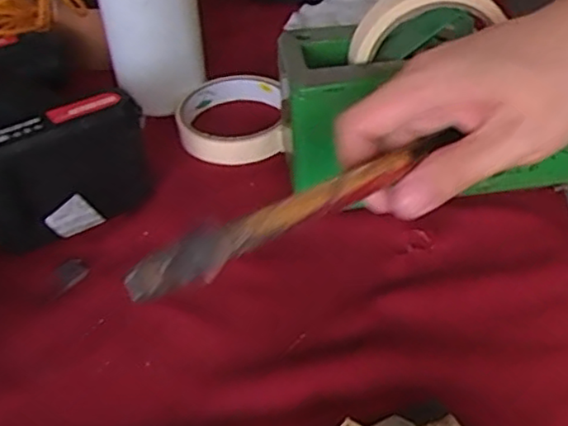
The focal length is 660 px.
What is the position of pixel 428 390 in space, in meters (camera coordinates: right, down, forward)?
(0.067, 0.083, 0.310)

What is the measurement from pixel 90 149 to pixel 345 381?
0.647 feet

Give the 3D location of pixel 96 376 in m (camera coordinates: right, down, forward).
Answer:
(-0.095, 0.083, 0.336)

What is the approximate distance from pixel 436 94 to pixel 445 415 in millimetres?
143

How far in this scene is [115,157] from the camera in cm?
40.2

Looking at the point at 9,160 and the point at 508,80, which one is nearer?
the point at 508,80

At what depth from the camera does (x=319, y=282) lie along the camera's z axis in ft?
1.24

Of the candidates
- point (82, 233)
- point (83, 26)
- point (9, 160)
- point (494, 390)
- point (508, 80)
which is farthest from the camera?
point (83, 26)

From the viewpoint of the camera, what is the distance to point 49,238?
0.41 metres

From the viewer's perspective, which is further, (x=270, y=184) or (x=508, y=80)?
(x=270, y=184)

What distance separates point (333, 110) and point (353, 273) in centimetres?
9.4

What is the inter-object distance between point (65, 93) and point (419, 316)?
1.072 ft

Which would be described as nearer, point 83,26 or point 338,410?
point 338,410

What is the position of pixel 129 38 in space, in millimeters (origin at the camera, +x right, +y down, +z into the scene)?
(-107, -121, 458)

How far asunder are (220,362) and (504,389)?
0.453 feet

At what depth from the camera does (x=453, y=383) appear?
1.018ft

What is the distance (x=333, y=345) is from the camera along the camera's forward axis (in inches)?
13.35

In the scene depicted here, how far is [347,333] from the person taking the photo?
0.35 metres

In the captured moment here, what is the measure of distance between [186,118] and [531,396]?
31.2 centimetres

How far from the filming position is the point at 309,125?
374mm

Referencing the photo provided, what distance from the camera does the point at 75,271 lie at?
0.39m

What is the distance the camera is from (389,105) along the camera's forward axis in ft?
0.96

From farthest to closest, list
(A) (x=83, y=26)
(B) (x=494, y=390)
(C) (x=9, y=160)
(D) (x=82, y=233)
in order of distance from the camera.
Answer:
(A) (x=83, y=26) → (D) (x=82, y=233) → (C) (x=9, y=160) → (B) (x=494, y=390)
